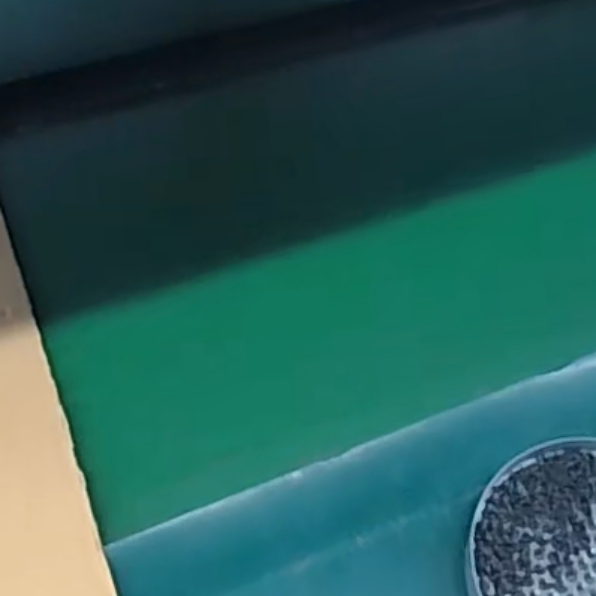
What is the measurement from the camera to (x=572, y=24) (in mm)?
760

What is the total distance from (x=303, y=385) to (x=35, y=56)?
39.8 centimetres

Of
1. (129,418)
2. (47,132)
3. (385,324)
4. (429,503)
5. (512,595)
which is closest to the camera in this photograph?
(512,595)

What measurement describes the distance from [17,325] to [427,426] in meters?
0.23

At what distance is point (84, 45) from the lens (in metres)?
0.72

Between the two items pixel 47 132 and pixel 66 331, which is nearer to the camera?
pixel 66 331

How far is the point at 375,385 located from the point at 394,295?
0.181ft

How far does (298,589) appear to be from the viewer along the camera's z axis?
14.28 inches

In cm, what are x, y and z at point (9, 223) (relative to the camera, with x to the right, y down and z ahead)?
(-16.7, -4.2, 50.8)

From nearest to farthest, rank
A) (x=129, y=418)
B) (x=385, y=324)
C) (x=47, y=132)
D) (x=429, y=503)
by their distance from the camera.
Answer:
(x=429, y=503), (x=129, y=418), (x=385, y=324), (x=47, y=132)

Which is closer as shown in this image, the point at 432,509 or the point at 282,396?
the point at 432,509

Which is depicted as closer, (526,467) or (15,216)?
(526,467)

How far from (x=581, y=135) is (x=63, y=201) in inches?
19.79

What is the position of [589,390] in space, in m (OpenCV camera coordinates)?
(0.147, 0.047, 0.410)

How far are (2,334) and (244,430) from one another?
13.8 centimetres

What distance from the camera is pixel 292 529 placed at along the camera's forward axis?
0.38 metres

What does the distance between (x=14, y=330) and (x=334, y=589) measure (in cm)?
22.1

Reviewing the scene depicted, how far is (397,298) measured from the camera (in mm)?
498

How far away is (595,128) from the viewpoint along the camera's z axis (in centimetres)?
79.3

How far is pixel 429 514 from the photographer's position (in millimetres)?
380

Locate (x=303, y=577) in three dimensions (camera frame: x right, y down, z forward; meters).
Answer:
(0.002, 0.124, 0.365)

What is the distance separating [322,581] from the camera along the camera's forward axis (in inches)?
14.36

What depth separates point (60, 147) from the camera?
0.56 metres
